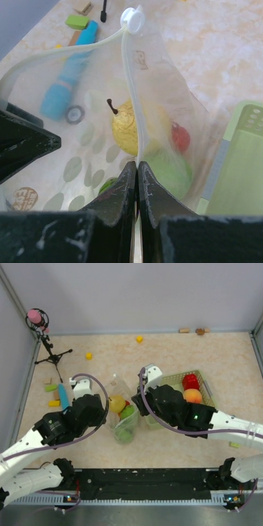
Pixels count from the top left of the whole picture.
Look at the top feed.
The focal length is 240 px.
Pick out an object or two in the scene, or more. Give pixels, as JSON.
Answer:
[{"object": "zipper", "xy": [131, 82]}]

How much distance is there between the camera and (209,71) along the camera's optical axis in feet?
1.416

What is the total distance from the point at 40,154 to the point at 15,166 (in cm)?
2.4

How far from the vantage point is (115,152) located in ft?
1.361

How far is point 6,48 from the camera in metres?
0.590

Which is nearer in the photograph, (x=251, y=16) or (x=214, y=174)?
(x=214, y=174)

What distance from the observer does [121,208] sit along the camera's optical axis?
7.7cm

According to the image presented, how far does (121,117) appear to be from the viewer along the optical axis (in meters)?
0.272

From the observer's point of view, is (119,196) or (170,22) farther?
(170,22)

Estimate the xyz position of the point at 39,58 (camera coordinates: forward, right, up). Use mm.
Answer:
(199, -75, 60)

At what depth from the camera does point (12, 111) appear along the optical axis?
22.3 centimetres

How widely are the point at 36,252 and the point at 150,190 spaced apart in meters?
0.067

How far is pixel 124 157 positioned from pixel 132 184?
30.6 centimetres

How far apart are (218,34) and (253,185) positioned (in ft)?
0.957

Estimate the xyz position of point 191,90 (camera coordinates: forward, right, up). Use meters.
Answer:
(0.426, 0.110, 0.074)

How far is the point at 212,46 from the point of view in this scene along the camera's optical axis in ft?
1.473

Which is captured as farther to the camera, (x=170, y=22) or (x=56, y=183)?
(x=170, y=22)

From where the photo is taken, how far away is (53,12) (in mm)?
586
